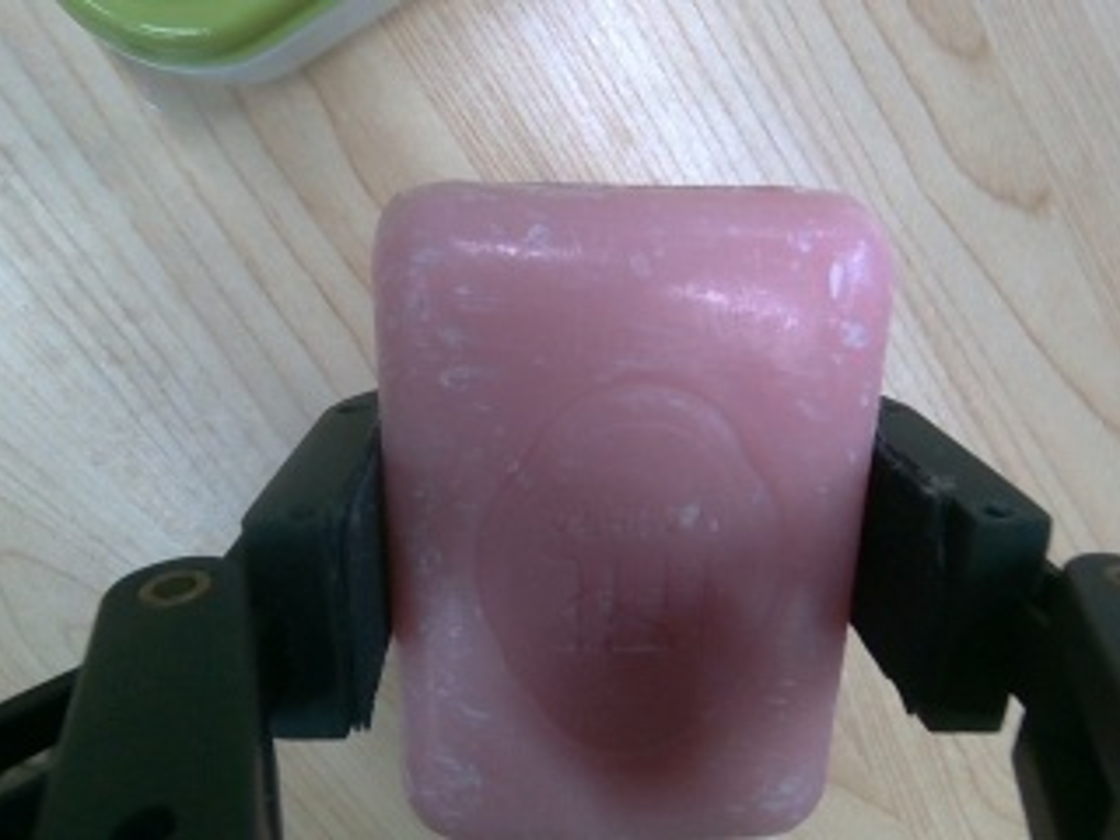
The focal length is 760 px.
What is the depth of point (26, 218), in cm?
14.3
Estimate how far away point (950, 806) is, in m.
0.19
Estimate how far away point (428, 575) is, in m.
0.07
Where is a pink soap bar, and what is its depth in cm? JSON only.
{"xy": [635, 330], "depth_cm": 6.5}
